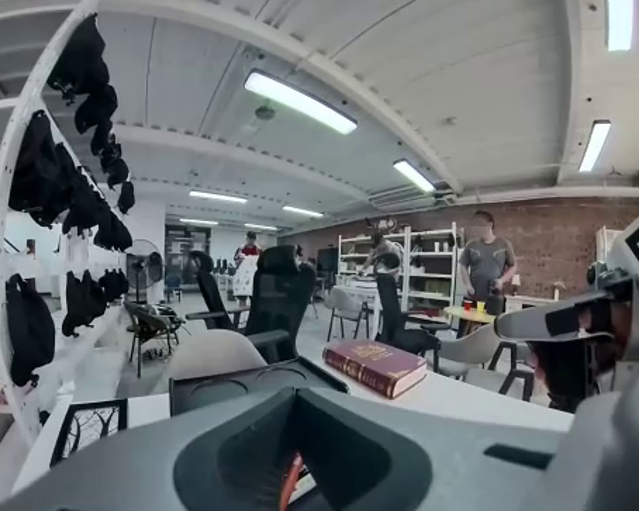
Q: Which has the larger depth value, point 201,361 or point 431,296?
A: Point 431,296 is more distant.
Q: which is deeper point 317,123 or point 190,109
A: point 317,123
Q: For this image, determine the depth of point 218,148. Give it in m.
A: Approximately 2.75 meters.
